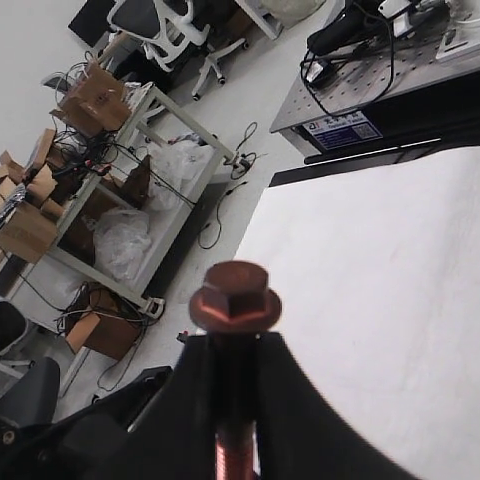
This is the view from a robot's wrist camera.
In this image, the depth of the copper hex-head bolt at (235, 302) is roughly 9.1 cm.
The span of the copper hex-head bolt at (235, 302) from edge to edge is 1.7 cm.
